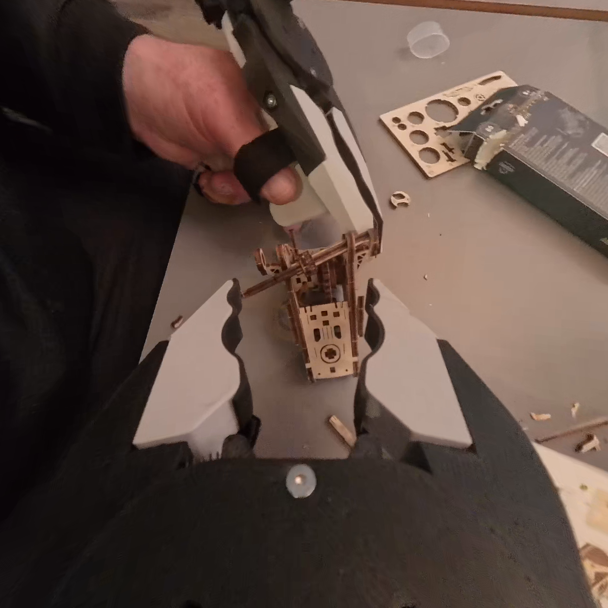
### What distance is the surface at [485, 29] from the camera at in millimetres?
320 mm from the camera.

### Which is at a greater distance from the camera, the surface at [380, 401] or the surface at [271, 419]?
the surface at [271, 419]

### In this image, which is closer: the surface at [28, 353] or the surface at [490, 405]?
Looks like the surface at [490, 405].

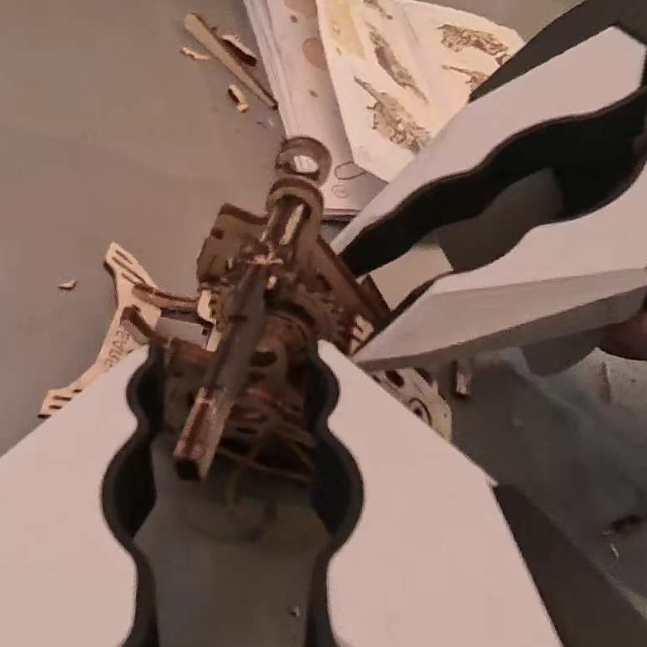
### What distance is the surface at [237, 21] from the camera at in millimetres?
317 mm from the camera.

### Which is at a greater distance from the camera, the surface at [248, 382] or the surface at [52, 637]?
the surface at [248, 382]

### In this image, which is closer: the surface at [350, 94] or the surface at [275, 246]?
Looks like the surface at [275, 246].

